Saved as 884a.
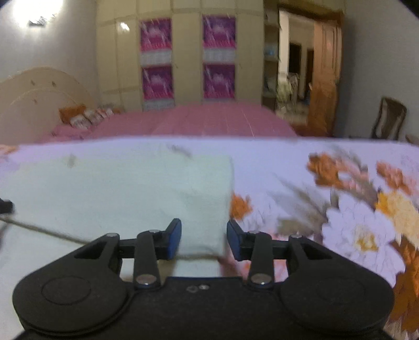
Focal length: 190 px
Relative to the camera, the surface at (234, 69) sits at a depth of 2.11 m.
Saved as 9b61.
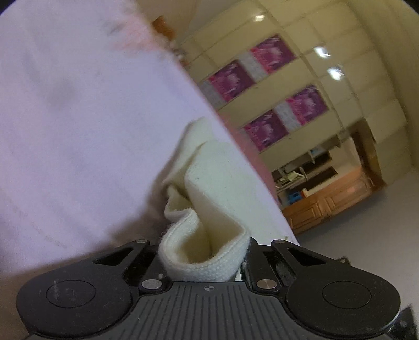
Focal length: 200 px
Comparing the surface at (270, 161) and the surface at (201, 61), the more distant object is the surface at (270, 161).
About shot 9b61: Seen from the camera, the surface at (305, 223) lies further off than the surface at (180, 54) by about 0.91 m.
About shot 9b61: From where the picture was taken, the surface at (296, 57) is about 1.83 m away.
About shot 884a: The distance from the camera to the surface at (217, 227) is 0.19 m.
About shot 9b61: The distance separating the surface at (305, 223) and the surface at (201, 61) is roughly 2.84 m.
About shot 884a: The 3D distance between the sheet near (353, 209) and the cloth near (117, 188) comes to 0.30 m.
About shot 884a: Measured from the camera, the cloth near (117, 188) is 0.24 m away.
